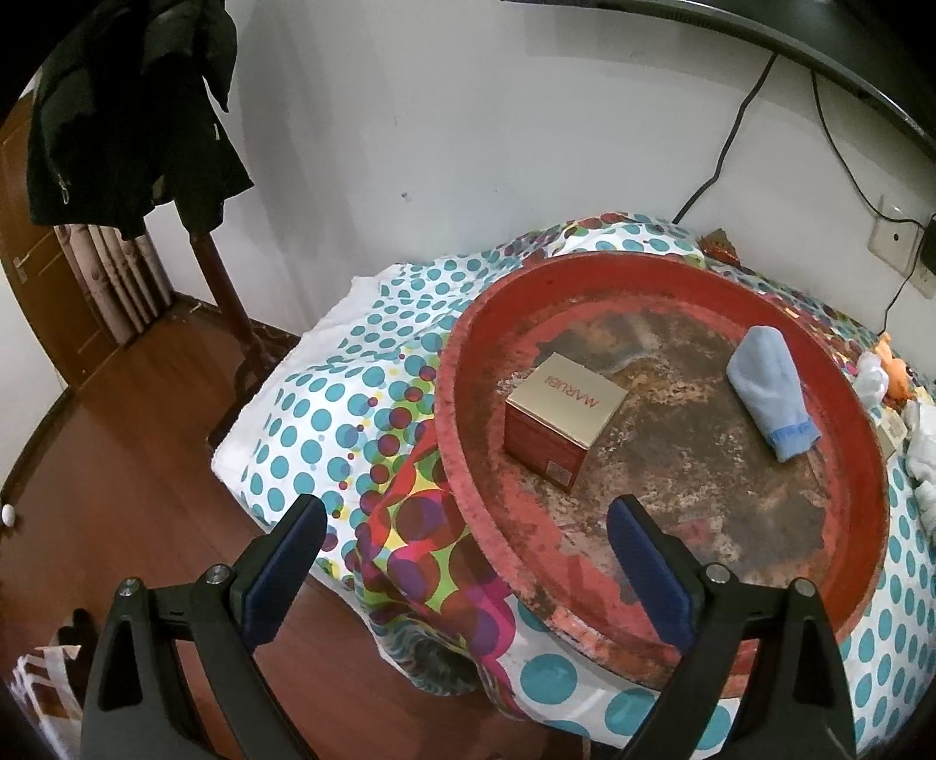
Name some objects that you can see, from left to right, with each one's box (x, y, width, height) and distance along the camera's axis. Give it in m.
- wooden coat rack: [190, 233, 87, 167], 0.891 m
- polka dot cloth: [226, 213, 710, 545], 0.351 m
- red round tray: [435, 253, 453, 436], 0.191 m
- red and gold box: [504, 354, 123, 138], 0.153 m

